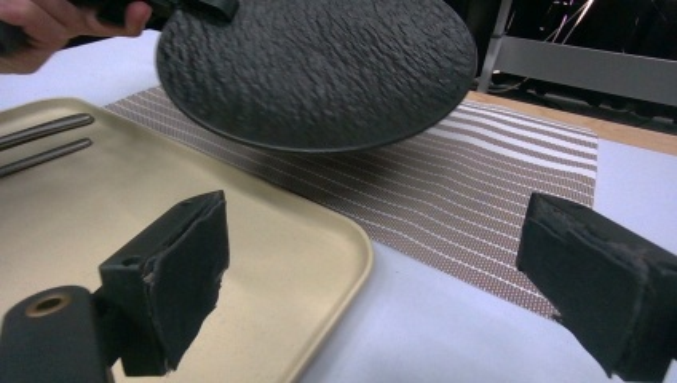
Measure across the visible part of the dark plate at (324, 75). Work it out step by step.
Actual size ~ 19.8 cm
Edge pixels: (160, 76), (471, 76)
Size in pixels = 471 - 160 = 311 px
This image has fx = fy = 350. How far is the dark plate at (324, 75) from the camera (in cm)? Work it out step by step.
Distance from the camera = focal length * actual size / size in pixels = 350 * 19.8 / 311 = 22.3 cm
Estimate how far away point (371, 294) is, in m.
0.187
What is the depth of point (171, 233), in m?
0.071
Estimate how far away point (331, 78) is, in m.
0.234
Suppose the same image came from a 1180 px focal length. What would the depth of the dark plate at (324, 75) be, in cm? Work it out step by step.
Distance from the camera = focal length * actual size / size in pixels = 1180 * 19.8 / 311 = 75.1 cm
